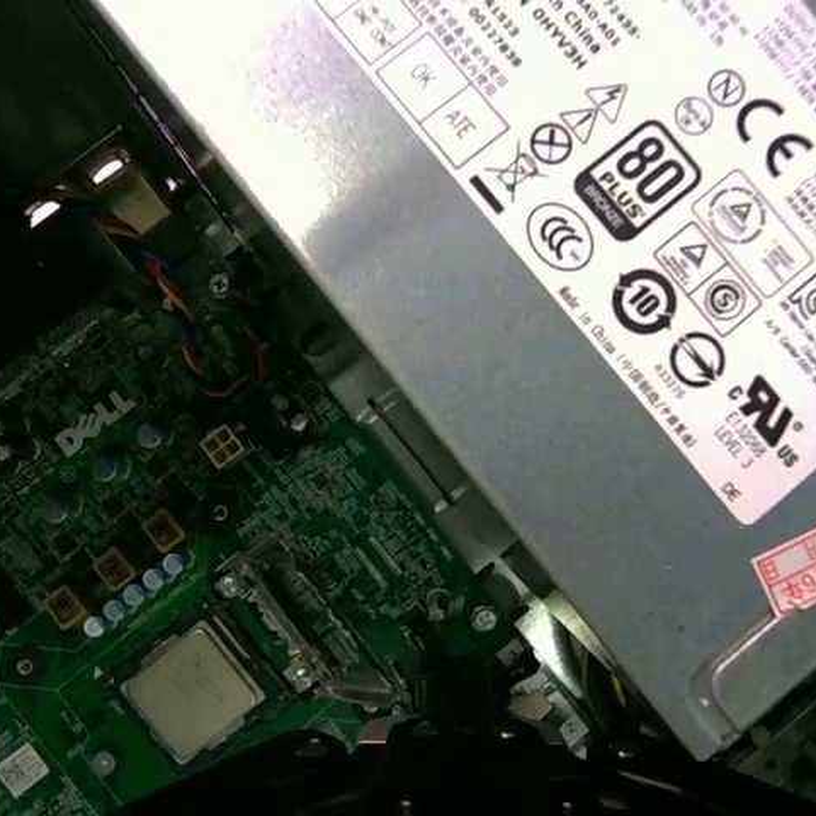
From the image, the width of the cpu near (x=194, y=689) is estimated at 3.3 cm.
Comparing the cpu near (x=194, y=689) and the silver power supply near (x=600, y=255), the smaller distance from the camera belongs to the silver power supply.
